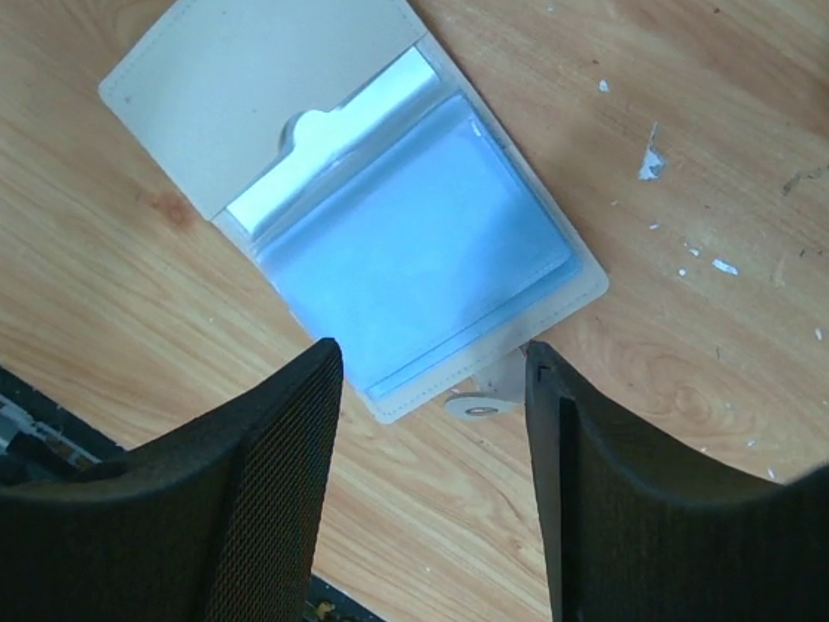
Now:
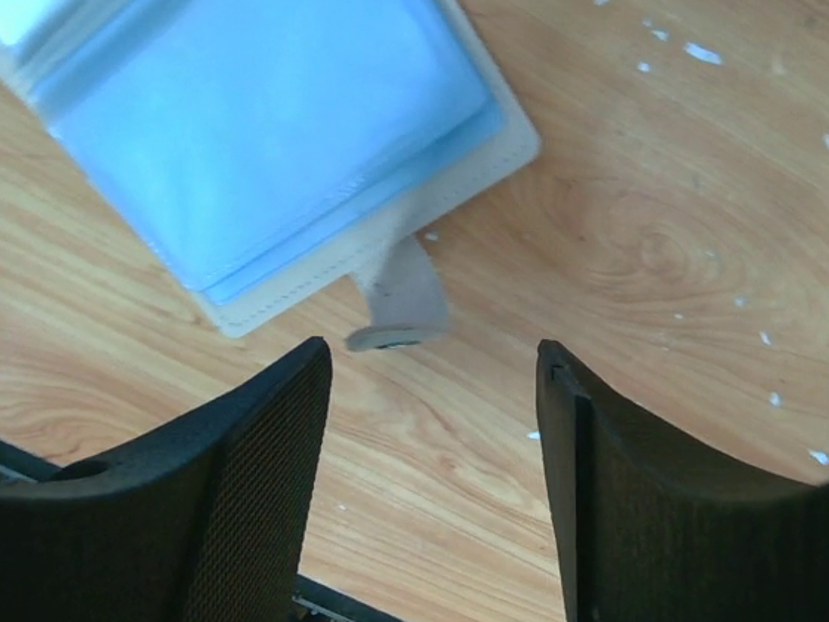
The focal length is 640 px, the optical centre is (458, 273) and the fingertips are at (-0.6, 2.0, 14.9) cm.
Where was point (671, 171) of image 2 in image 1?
[699, 343]
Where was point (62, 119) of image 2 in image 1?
[278, 274]
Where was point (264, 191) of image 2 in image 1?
[413, 320]
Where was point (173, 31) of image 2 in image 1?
[356, 216]
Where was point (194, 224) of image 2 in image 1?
[363, 341]
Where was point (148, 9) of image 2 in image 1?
[341, 206]
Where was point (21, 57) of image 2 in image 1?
[254, 234]
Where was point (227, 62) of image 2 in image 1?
[391, 238]
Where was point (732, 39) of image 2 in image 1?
[746, 259]
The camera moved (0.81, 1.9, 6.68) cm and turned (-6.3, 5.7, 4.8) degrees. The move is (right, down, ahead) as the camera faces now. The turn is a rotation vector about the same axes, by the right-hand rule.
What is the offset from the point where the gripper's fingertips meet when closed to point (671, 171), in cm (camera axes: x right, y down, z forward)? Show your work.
Same point in image 1: (699, 343)
Lens distortion: small
Without the rotation = (699, 343) rotated by (6.3, -5.7, -4.8) degrees = (630, 254)
Disparity in y = 254 - 171 = 83 px
Pixels from centre = 254 - 273 = -19 px
Depth = (focal length × move down - pixels from centre × move ahead) / disparity = (640 × 1.9 - (-19) × 6.68) / 83 = (1216 - (-126.92)) / 83 = 1342.92 / 83 = 16.2 cm
Right of the camera = (x - centre x) × depth / focal length = (671 - 458) × 16.2 / 640 = 5.4 cm
Down from the camera = (y - centre y) × depth / focal length = (171 - 273) × 16.2 / 640 = -2.6 cm
From the fingertips = (right, down, depth) - fingertips = (5.4, -2.6, 16.2) - (-0.6, 2.0, 14.9) = (6.0, -4.6, 1.3) cm
Between the fingers? no
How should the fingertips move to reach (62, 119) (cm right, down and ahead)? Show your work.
Same point in image 1: (278, 274)
Lens distortion: small
Without the rotation = (278, 274) rotated by (6.3, -5.7, -4.8) degrees = (204, 221)
Disparity in x = 204 - 62 = 142 px
Pixels from centre = 204 - 458 = -254 px
Depth = (focal length × move right - pixels from centre × move ahead) / disparity = (640 × 0.81 - (-254) × 6.68) / 142 = (518.4 - (-1696.72)) / 142 = 2215.12 / 142 = 15.6 cm
Right of the camera ≈ -9.8 cm
Down from the camera ≈ -3.8 cm
From the fingertips = (right, down, depth) - fingertips = (-9.8, -3.8, 15.6) - (-0.6, 2.0, 14.9) = (-9.2, -5.8, 0.7) cm
Between the fingers? no
